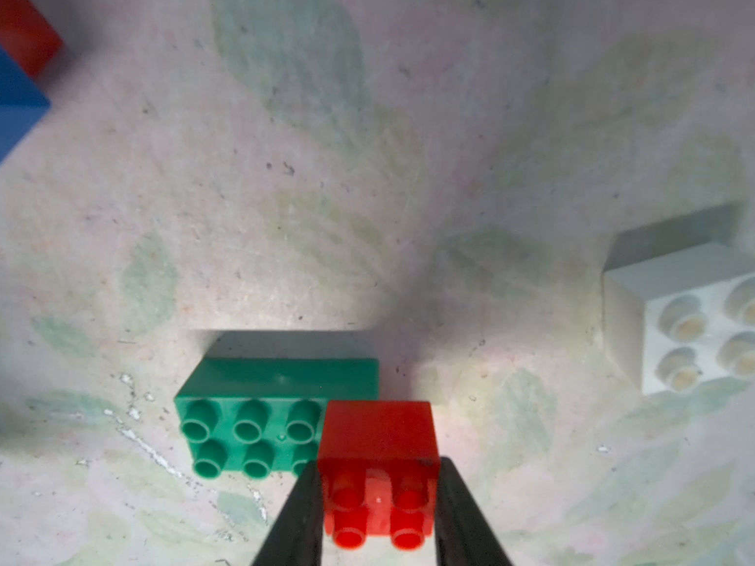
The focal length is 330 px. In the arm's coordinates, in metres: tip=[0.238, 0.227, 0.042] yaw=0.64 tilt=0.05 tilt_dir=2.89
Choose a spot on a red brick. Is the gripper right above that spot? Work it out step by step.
Red brick: at (379, 430)
Where the gripper would land: (372, 469)
Offset right in the image ~ 0.002 m
Offset up in the image ~ 0.016 m
Image right, in the arm's axes = (cos(yaw), sin(yaw)) = (cos(0.64), sin(0.64)) = (0.802, 0.597)
Image up, in the arm's axes = (-sin(yaw), cos(yaw)) = (-0.597, 0.802)
Move = offset right * image right + offset up * image up = 0.002 * (0.802, 0.597) + 0.016 * (-0.597, 0.802) = (-0.008, 0.014) m
Goal = tip + move = (0.238, 0.227) + (-0.008, 0.014) = (0.230, 0.241) m
Length of the move = sqrt((-0.008)**2 + 0.014**2) = 0.016 m
Lined up (within 0.02 m)? 0.016 < 0.02, so yes
